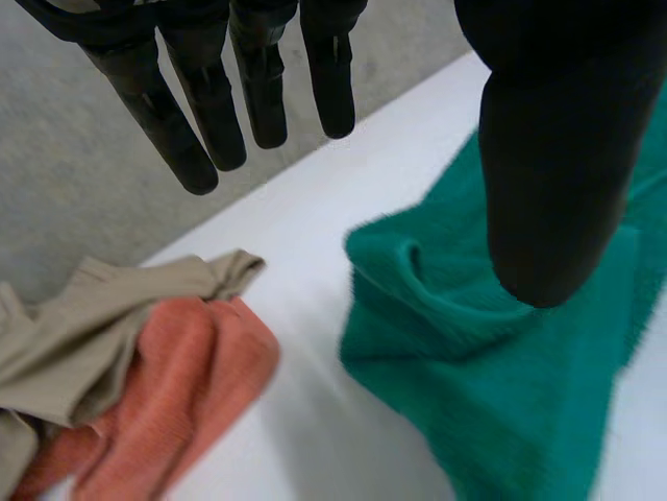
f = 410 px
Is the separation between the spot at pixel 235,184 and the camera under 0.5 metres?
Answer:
nope
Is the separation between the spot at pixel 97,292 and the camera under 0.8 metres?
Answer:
yep
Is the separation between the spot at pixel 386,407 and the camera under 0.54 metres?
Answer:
yep
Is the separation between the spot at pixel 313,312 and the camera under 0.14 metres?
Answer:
nope
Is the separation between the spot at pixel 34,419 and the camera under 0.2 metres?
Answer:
nope
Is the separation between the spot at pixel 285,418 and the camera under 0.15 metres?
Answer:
nope
